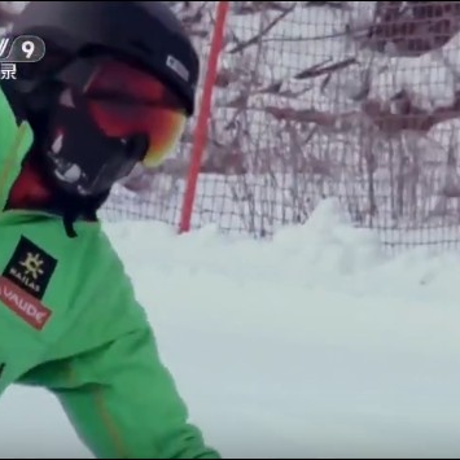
Range to the orange goggle lens near (136, 108)?
201 centimeters

Range to the spot at (171, 55)?
198 centimeters

Range to the spot at (30, 226)?
203 centimeters

Range to the spot at (108, 125)?
201 centimeters

Range to the spot at (103, 170)?
202 centimeters

I'd like to know the distance between the spot at (171, 55) and the orange goggle lens near (136, 108).
8 centimeters

What's the as-the-crow-flies distance from the spot at (108, 125) to the spot at (30, 226)?
15 centimeters

